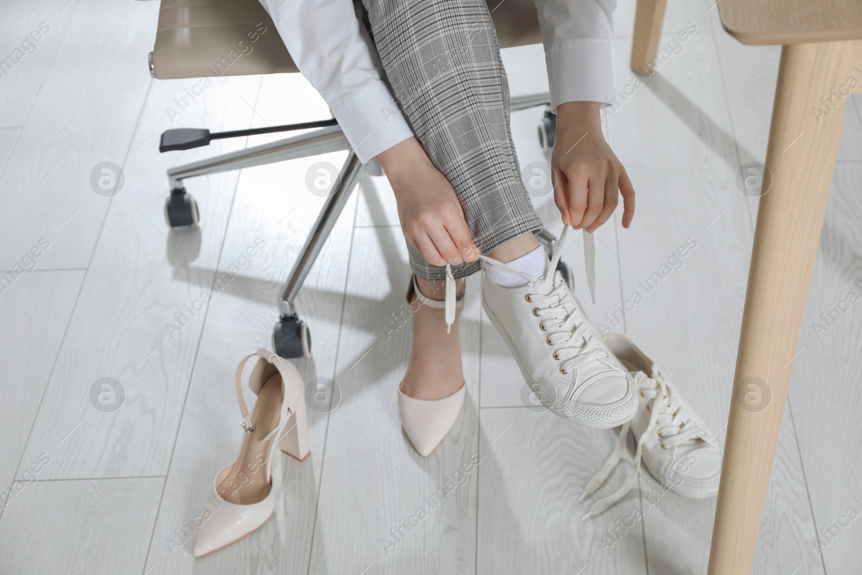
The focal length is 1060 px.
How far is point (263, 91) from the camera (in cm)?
175.1
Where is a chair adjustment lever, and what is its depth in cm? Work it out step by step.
Position in the image: (205, 135)
Edges: (159, 144), (336, 122)
Size in pixels = sqrt((336 - 159)**2 + (144 - 122)**2) = 178 px
Real size ~ 22.8 cm
Depth = focal length * real size / size in pixels = 1060 * 22.8 / 178 = 135.8 cm
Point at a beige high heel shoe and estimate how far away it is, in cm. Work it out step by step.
Position in the image: (255, 452)
Edges: (217, 549), (290, 363)
Size in pixels = sqrt((290 - 217)**2 + (549 - 363)**2) = 200 px
Real size ~ 22.1 cm
Depth = focal length * real size / size in pixels = 1060 * 22.1 / 200 = 117.1 cm
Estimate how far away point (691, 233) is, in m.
1.414
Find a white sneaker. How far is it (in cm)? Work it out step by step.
Position in the image: (560, 348)
Edges: (485, 257), (618, 424)
Size in pixels = sqrt((618 - 485)**2 + (424 - 257)**2) = 213 px
Real size ~ 21.0 cm
Depth = focal length * real size / size in pixels = 1060 * 21.0 / 213 = 104.5 cm
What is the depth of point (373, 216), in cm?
149.7
